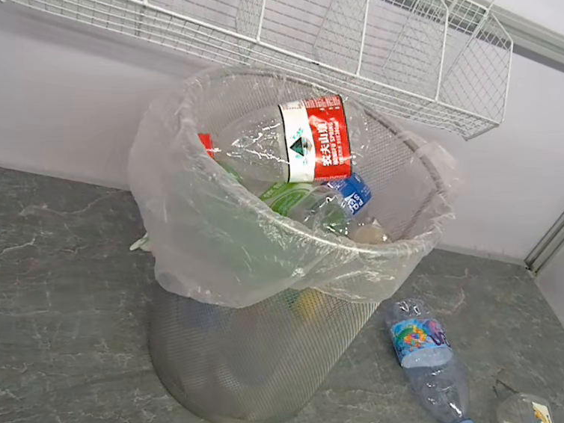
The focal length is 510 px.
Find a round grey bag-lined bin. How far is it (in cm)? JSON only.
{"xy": [269, 291], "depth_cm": 37.6}
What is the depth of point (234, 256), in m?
0.368
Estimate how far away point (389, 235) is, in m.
0.545
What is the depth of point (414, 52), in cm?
73.3
